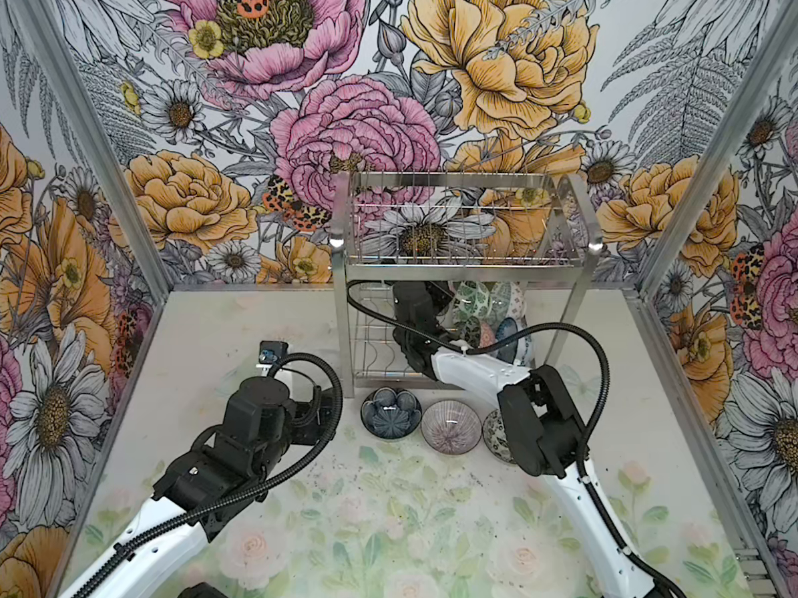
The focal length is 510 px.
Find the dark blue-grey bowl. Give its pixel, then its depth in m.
(388, 412), 0.994 m
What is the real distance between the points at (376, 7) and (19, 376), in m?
0.805
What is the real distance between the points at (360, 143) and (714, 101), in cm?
66.0
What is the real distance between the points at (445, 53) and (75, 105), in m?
0.647
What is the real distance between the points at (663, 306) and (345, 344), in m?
0.813
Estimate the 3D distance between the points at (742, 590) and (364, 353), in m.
0.767
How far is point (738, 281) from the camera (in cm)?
97.3
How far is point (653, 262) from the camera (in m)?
1.208
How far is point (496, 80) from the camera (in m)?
0.904
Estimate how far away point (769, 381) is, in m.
0.896
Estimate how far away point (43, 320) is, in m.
0.827
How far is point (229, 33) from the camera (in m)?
0.837
